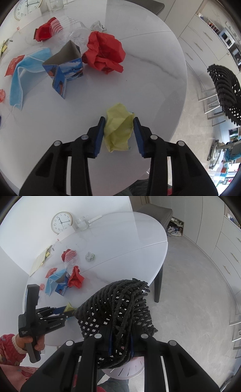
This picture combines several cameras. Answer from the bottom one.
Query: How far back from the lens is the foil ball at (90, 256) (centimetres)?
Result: 34.0 centimetres
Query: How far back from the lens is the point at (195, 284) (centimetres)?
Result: 89.6 centimetres
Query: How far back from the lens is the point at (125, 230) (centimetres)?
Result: 40.7 centimetres
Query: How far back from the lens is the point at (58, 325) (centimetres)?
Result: 16.2 centimetres
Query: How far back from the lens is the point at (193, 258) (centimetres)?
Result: 104.8 centimetres
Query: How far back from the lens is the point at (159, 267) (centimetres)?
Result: 25.5 centimetres
